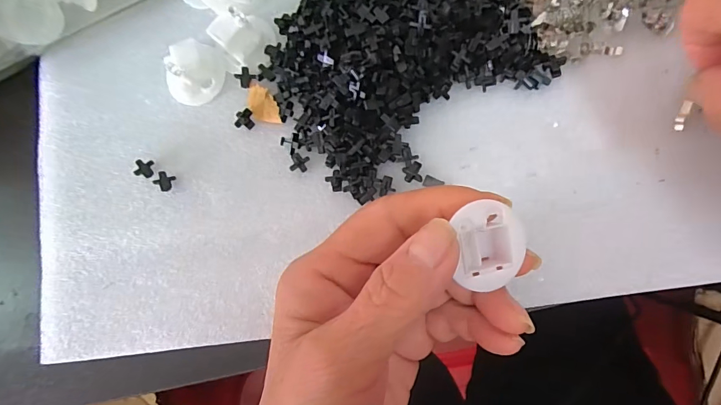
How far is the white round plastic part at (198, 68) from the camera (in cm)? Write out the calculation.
Opposite edges: (194, 39), (194, 106)
Actual size ≈ 3.4 cm
Apparent size = 106 - 39 = 67 px
Focal length ≈ 410 px
Distance from the camera = focal length · actual size / apparent size = 410 · 3.4 / 67 = 20.8 cm
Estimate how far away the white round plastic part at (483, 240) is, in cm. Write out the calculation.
Opposite edges: (488, 199), (488, 292)
Actual size ≈ 3.5 cm
Apparent size = 292 - 199 = 93 px
Distance from the camera = focal length · actual size / apparent size = 410 · 3.5 / 93 = 15.4 cm
